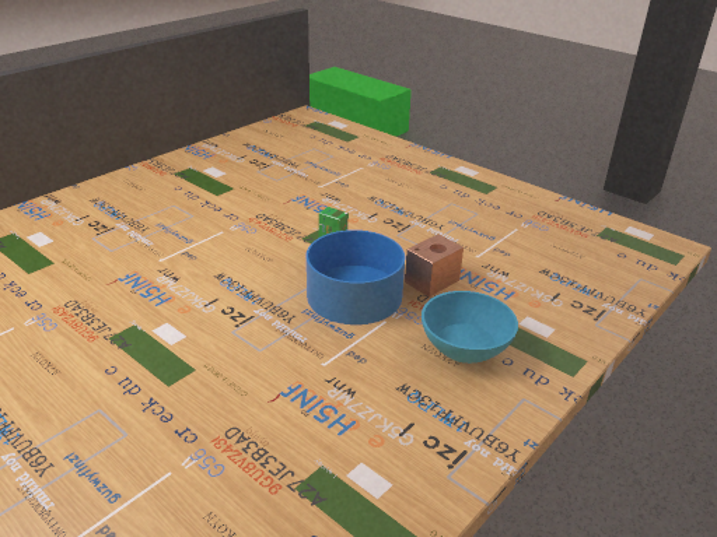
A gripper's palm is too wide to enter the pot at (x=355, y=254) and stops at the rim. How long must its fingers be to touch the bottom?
59 millimeters.
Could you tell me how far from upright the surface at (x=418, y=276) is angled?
0°.
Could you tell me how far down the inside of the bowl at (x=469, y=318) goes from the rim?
37 millimeters.
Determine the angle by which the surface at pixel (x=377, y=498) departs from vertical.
90°.
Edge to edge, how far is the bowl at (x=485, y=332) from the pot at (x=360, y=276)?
51 millimeters.
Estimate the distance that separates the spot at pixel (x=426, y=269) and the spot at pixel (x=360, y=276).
100 millimeters.
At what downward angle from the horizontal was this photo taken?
33°.
